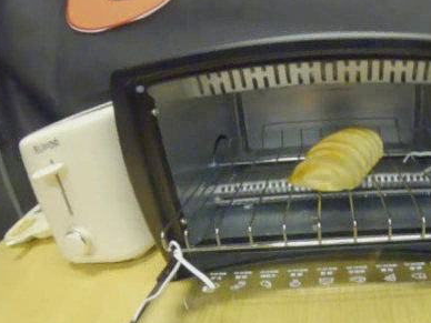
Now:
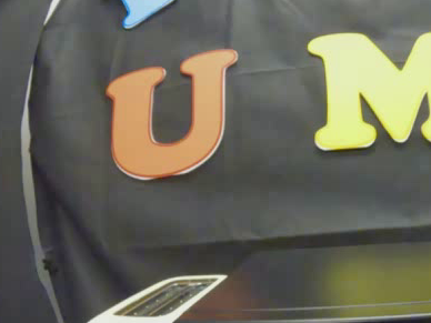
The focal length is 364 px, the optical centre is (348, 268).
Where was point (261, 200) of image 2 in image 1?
[218, 34]
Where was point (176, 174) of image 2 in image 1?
[131, 21]
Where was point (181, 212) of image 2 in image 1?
[134, 55]
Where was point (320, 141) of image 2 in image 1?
out of view
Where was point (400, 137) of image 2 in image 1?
out of view
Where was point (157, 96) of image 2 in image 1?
out of view
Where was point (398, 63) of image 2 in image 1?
out of view
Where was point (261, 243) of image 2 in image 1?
hidden
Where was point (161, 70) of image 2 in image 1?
out of view
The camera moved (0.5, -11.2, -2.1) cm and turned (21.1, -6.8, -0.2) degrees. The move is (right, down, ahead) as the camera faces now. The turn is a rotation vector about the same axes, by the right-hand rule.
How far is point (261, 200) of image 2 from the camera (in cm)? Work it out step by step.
Same point in image 1: (218, 34)
Lens distortion: too large to triangulate
Depth by eye ≈ 64.4 cm
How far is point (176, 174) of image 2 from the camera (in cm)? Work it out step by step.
Same point in image 1: (131, 21)
Lens distortion: too large to triangulate
Depth by eye ≈ 63.6 cm
